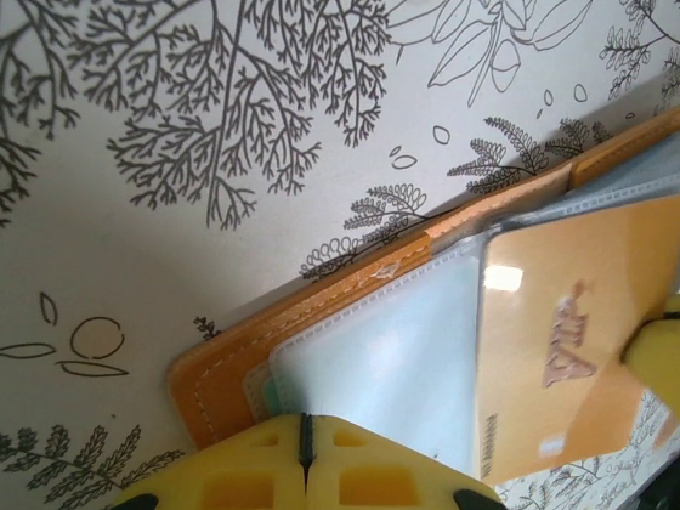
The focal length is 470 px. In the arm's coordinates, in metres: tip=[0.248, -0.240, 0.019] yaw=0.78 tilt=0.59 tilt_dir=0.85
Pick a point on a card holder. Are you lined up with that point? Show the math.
Card holder: pixel (209, 375)
Going straight down, the gripper lands at: (287, 421)
Error right in the image ≈ -0.016 m
Error up in the image ≈ 0.020 m
Image right, in the arm's axes = (cos(yaw), sin(yaw)) = (cos(0.78), sin(0.78)) = (0.711, 0.703)
Image up, in the arm's axes = (-sin(yaw), cos(yaw)) = (-0.703, 0.711)
Move = error right * image right + error up * image up = -0.016 * (0.711, 0.703) + 0.020 * (-0.703, 0.711) = (-0.025, 0.003) m
Target = tip + move = (0.248, -0.240) + (-0.025, 0.003) = (0.223, -0.237) m
Length of the move = sqrt((-0.025)^2 + 0.003^2) = 0.025 m
Lined up (within 0.02 m)? 0.025 >= 0.02, so no
